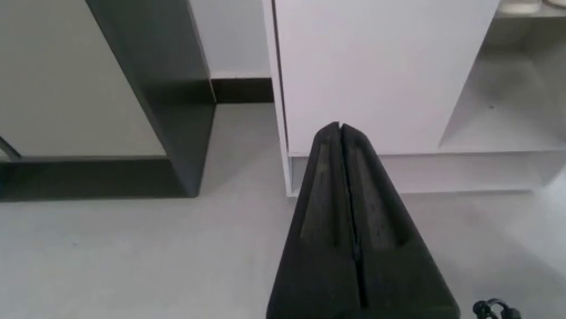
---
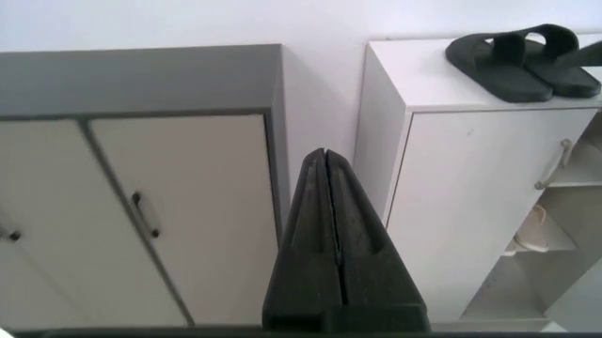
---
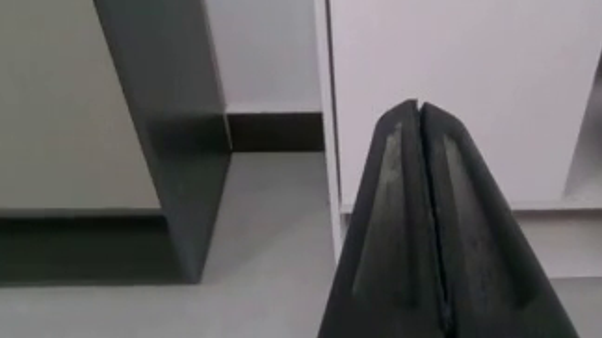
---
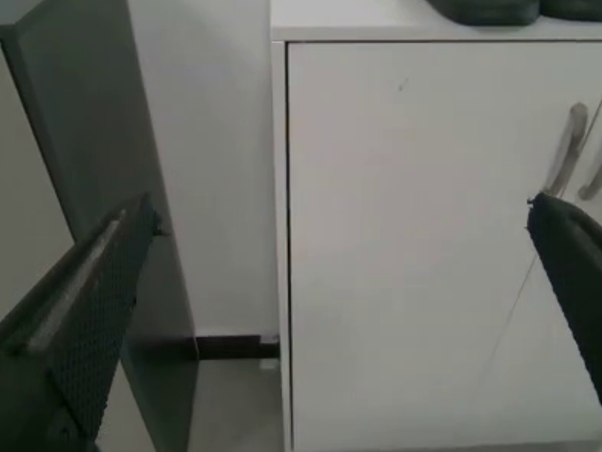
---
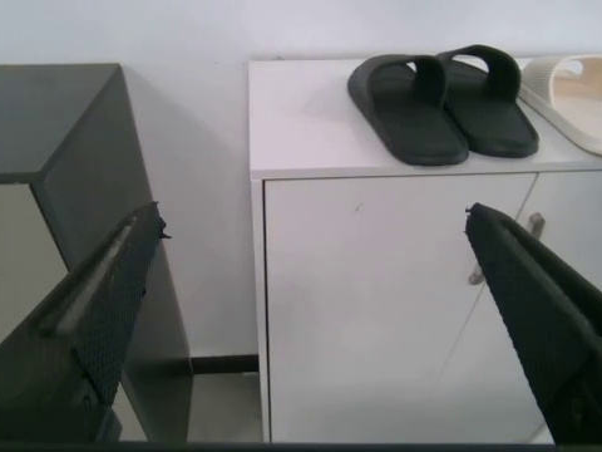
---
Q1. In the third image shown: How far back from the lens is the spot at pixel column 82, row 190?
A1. The spot at pixel column 82, row 190 lies at roughly 0.596 m from the camera.

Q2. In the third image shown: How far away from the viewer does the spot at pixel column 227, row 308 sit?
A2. Relative to the camera, the spot at pixel column 227, row 308 sits at a depth of 0.673 m.

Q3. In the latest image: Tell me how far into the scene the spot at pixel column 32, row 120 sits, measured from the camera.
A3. Measured from the camera, the spot at pixel column 32, row 120 is 0.340 m away.

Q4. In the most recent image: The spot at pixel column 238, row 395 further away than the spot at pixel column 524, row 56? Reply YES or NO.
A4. YES

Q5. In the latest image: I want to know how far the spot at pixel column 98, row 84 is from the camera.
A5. The depth of the spot at pixel column 98, row 84 is 0.409 m.

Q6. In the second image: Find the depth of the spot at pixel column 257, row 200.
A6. The spot at pixel column 257, row 200 sits 0.430 m from the camera.

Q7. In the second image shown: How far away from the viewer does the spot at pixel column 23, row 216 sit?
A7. In camera coordinates, the spot at pixel column 23, row 216 has a depth of 0.459 m.

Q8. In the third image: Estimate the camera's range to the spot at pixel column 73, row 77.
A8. From the look of it, the spot at pixel column 73, row 77 is 0.510 m from the camera.

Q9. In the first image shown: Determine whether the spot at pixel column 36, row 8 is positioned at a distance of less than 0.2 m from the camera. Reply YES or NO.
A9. NO

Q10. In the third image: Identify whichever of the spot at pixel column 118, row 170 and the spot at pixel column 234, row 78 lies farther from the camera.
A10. Between the spot at pixel column 118, row 170 and the spot at pixel column 234, row 78, the one lying at greater depth is the spot at pixel column 234, row 78.

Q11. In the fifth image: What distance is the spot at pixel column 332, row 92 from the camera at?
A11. The distance between the lens and the spot at pixel column 332, row 92 is 0.413 m.

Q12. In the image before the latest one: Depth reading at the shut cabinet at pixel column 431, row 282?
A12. The shut cabinet at pixel column 431, row 282 is at a depth of 0.454 m.

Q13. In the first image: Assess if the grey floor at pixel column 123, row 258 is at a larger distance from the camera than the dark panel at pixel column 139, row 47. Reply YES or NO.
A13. YES

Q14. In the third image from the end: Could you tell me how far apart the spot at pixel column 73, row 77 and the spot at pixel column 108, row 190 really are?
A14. The distance from the spot at pixel column 73, row 77 to the spot at pixel column 108, row 190 is 0.125 m.

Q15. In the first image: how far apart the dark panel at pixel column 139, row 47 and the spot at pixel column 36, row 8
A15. Between the dark panel at pixel column 139, row 47 and the spot at pixel column 36, row 8, the distance is 0.100 m.

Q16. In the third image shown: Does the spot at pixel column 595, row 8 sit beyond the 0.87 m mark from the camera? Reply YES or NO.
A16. NO

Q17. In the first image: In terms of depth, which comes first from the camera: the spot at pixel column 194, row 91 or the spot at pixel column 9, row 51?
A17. Of the spot at pixel column 194, row 91 and the spot at pixel column 9, row 51, the lower depth value goes to the spot at pixel column 9, row 51.

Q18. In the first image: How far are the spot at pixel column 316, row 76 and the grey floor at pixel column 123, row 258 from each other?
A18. Straight-line distance, the spot at pixel column 316, row 76 to the grey floor at pixel column 123, row 258: 0.417 m.

